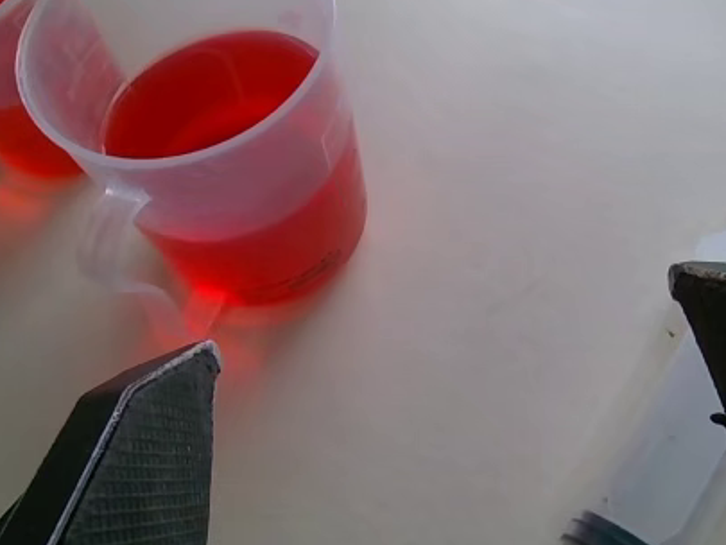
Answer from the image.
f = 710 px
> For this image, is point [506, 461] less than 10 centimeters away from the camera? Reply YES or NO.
NO
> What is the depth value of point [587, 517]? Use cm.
19.7 centimeters
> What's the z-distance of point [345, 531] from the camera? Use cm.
21.8 centimeters
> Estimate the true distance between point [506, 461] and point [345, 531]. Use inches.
2.2 inches
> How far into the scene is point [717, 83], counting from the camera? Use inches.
11.1 inches
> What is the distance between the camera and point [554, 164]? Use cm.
26.7 centimeters
